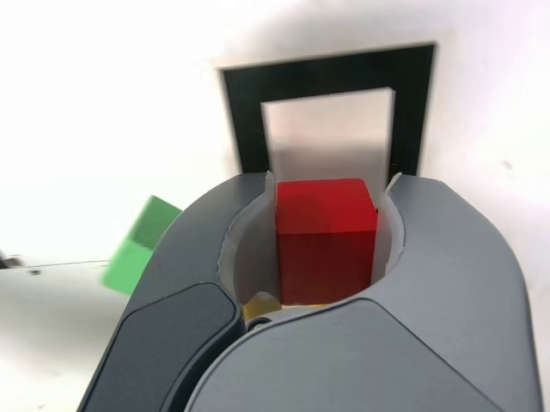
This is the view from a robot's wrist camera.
Q1. Given the spot at pixel column 474, row 309 and the red cube at column 326, row 244, return the one closer to the camera.
A1. the spot at pixel column 474, row 309

Q2. ok so the spot at pixel column 478, row 292 and the spot at pixel column 473, row 69, which one is further away from the camera in this shot
A2. the spot at pixel column 473, row 69

Q3. I'd like the distance from the camera to the spot at pixel column 508, row 106. Give it in millimetres.
A3. 161 millimeters

Q4. How far from the camera would you say the spot at pixel column 508, row 39 is, in millimetres?
A4. 144 millimeters

Q5. Find the distance between the spot at pixel column 51, row 121 and the camera. Give it in millimetres.
A5. 167 millimeters

Q6. How far does the spot at pixel column 501, row 114 lie from the point of view of this shot, in millimetres?
A6. 164 millimeters

